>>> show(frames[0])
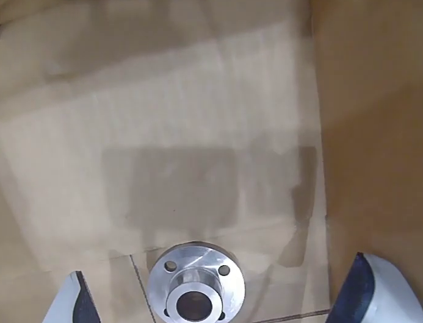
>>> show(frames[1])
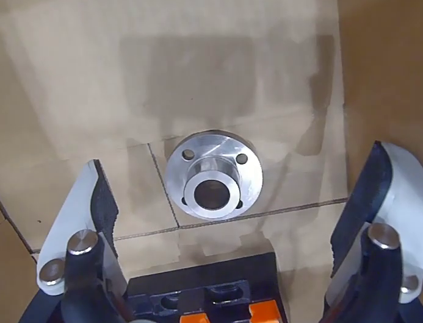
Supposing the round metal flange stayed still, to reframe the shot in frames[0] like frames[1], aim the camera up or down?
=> down
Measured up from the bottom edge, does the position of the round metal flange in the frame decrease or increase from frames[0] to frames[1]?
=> increase
